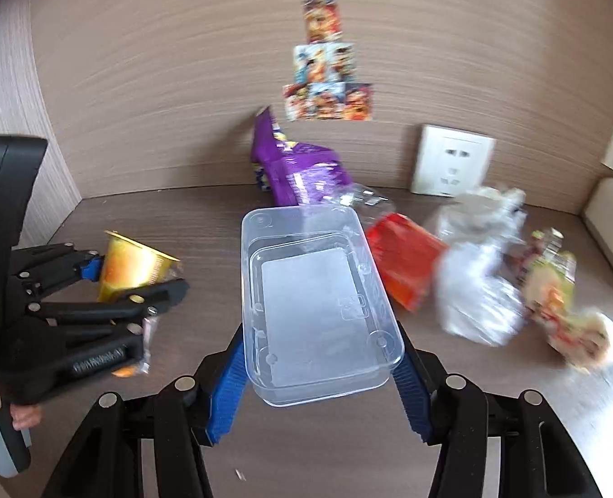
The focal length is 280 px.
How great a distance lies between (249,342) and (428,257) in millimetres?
120

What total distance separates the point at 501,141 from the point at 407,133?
4.56 inches

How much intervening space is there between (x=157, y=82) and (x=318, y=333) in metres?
0.30

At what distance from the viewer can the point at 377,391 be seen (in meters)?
0.15

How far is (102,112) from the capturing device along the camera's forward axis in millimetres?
252

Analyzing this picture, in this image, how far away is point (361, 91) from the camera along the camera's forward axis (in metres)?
0.24

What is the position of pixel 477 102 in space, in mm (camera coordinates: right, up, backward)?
(174, 155, -218)

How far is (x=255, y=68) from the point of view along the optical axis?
0.745ft

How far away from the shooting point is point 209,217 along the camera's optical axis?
268mm

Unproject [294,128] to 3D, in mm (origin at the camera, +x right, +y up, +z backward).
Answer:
(-14, 126, -274)

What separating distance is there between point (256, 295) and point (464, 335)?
14.0 centimetres

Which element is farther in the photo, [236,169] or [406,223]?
[236,169]

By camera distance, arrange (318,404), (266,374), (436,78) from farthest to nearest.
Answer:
(436,78) → (318,404) → (266,374)

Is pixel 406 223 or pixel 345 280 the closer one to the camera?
pixel 345 280

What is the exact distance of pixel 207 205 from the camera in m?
0.28

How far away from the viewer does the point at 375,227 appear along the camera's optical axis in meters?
0.18

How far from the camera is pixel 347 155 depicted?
0.953 feet

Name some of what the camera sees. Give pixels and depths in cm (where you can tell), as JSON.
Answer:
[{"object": "white plastic bag", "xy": [479, 281], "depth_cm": 15.0}, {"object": "purple snack bag", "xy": [296, 173], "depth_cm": 22.4}, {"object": "clear plastic box", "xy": [316, 294]}, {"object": "red label", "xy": [403, 254], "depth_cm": 16.8}, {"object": "desk", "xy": [321, 484], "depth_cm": 11.0}, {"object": "wall socket", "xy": [454, 165], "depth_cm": 26.8}]
